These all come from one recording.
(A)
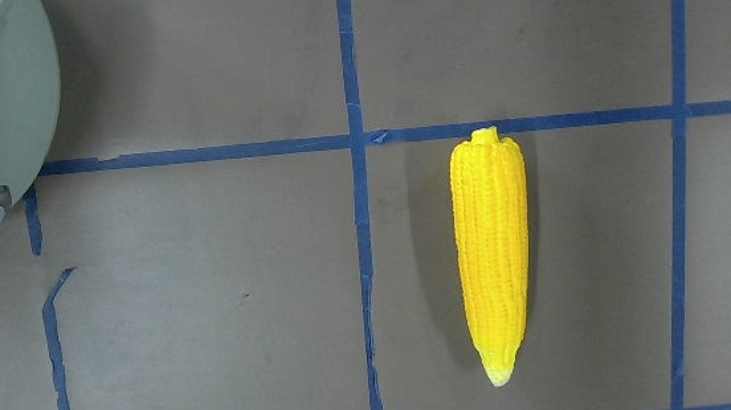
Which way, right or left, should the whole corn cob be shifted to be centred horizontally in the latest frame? left
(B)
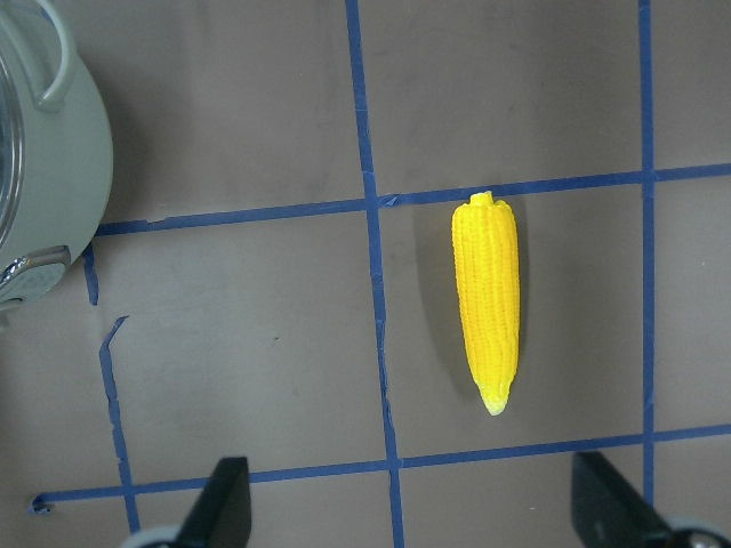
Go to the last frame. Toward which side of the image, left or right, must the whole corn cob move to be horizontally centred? left
